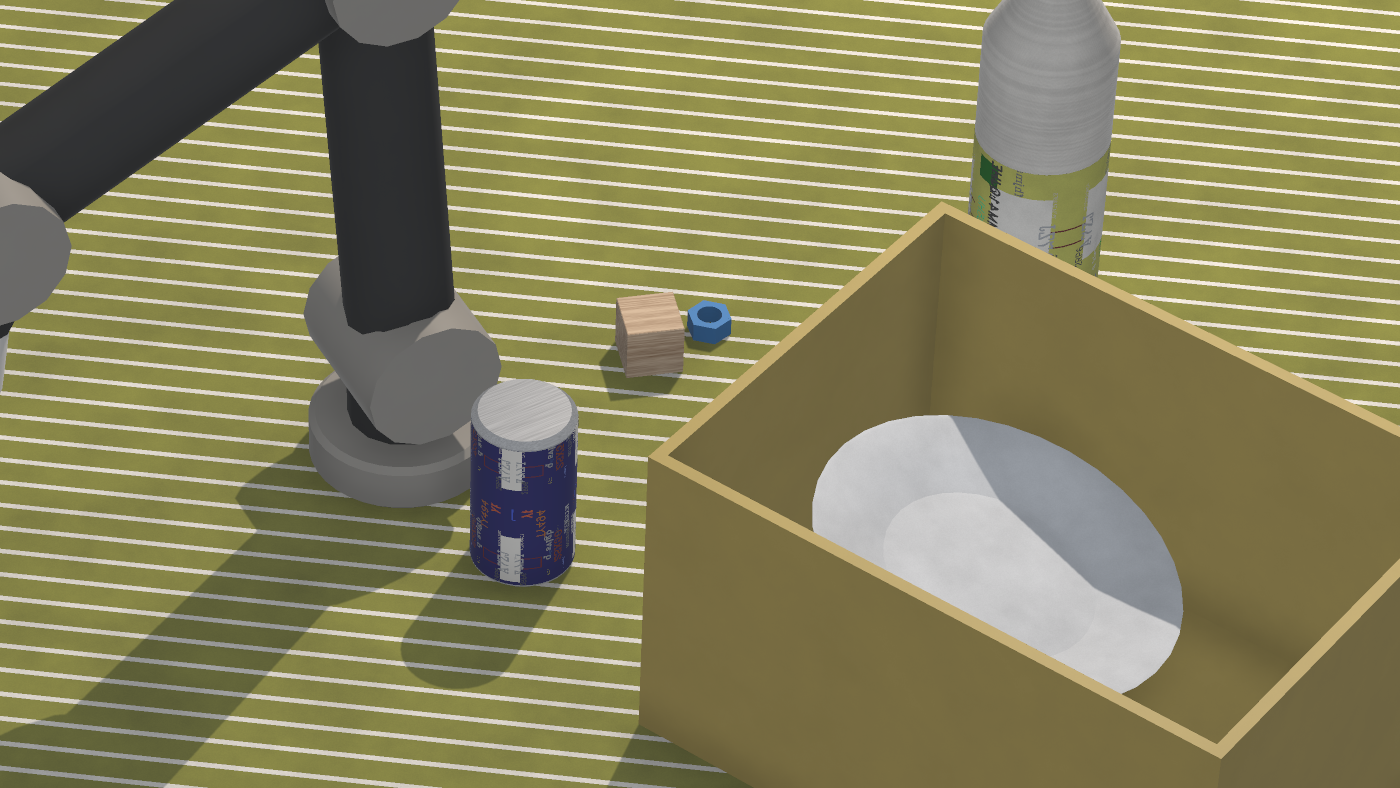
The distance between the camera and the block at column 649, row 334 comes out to 3.87 m.
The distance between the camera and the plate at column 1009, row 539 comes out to 3.64 m.
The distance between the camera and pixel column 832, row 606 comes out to 3.48 m.
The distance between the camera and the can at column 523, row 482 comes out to 3.68 m.
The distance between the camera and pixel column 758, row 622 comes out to 3.53 m.
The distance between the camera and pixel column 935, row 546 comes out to 3.62 m.
